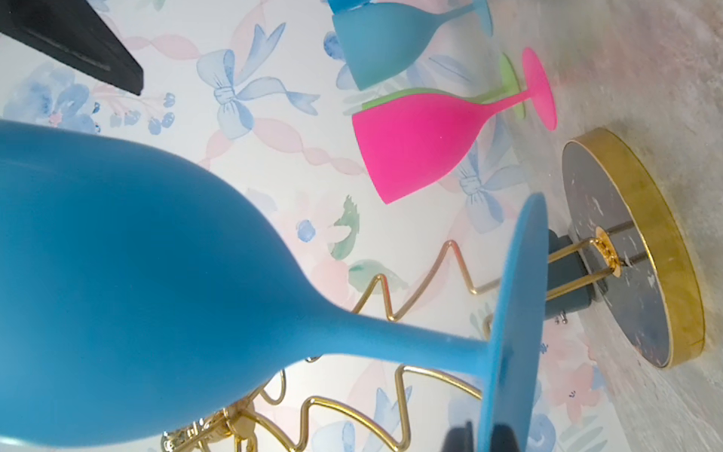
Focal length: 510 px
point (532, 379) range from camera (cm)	10.9
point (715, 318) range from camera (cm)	24.1
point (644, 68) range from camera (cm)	22.0
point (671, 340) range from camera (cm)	26.5
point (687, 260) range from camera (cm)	24.6
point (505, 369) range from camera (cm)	9.5
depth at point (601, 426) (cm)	65.9
